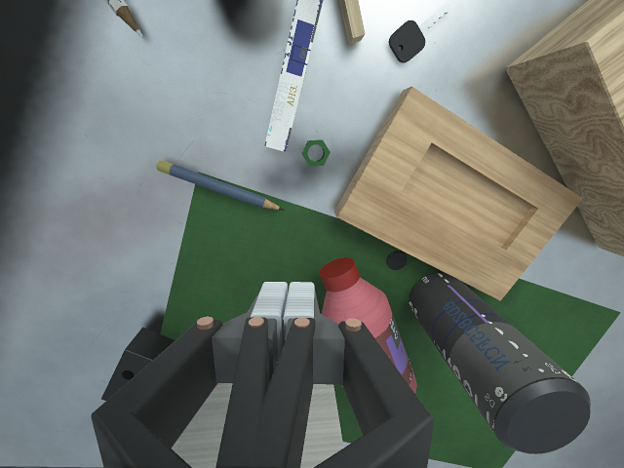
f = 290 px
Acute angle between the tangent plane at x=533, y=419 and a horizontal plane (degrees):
0 degrees
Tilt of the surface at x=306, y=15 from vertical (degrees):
90 degrees
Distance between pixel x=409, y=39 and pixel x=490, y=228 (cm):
16 centimetres
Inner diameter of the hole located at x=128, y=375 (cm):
1 centimetre
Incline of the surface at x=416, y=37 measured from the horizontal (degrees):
1 degree
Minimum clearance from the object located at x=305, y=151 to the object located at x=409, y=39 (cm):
8 centimetres
